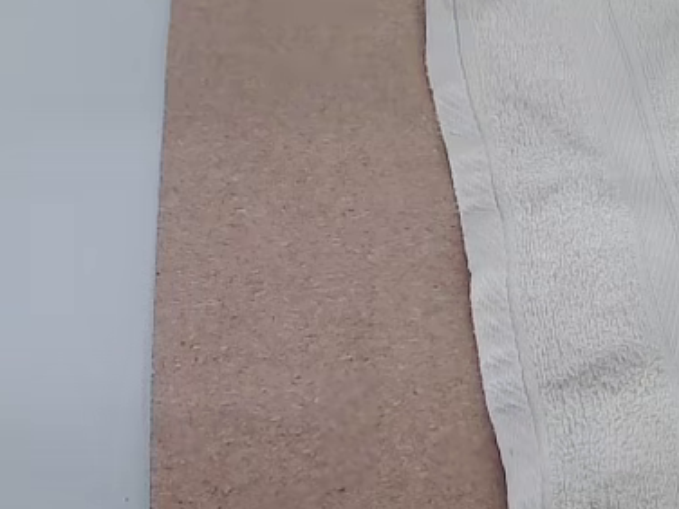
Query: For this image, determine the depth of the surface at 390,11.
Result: 0.387 meters.
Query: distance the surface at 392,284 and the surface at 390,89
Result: 0.080 meters.
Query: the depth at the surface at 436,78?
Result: 0.371 meters.
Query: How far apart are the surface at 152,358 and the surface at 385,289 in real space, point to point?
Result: 0.080 meters.
